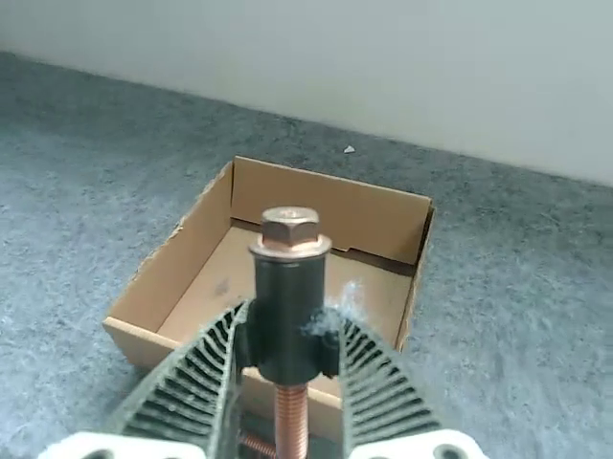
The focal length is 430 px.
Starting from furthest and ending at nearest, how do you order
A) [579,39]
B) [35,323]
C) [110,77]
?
[110,77] > [579,39] > [35,323]

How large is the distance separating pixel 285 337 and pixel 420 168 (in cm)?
31.5

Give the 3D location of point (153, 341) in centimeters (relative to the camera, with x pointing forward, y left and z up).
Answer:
(21.9, 8.2, -5.6)

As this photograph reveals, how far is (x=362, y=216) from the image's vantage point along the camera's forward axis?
303 mm

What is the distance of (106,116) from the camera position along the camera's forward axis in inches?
18.37

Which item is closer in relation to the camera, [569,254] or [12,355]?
[12,355]

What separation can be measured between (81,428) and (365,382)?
22.0cm

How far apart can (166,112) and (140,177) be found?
0.111m

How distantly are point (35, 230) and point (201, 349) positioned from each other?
32.2 centimetres

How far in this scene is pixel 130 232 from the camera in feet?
1.132

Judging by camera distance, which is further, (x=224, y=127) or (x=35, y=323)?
(x=224, y=127)

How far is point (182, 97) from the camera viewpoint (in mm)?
492

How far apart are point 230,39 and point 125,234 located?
0.720ft

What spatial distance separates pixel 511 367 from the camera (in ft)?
0.857

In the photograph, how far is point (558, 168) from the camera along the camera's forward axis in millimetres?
384

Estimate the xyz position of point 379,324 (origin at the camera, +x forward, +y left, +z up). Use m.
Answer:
(0.281, -0.041, -0.062)

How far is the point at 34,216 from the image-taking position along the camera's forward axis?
361 millimetres

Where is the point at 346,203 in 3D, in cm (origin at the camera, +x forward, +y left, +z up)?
(30.4, -2.1, 1.9)

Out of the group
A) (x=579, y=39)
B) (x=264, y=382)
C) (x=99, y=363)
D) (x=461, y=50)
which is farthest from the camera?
(x=461, y=50)

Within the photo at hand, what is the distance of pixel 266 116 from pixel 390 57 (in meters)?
0.147

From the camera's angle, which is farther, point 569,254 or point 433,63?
point 433,63

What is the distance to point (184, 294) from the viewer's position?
29.9 cm

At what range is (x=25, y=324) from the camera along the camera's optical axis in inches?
11.33
